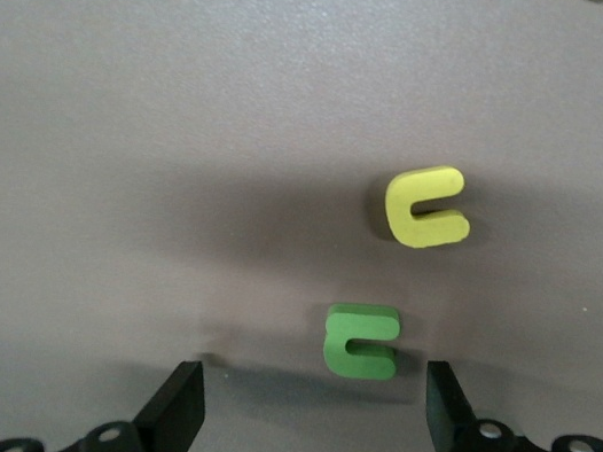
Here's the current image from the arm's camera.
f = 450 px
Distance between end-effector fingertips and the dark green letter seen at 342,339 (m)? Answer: 0.030
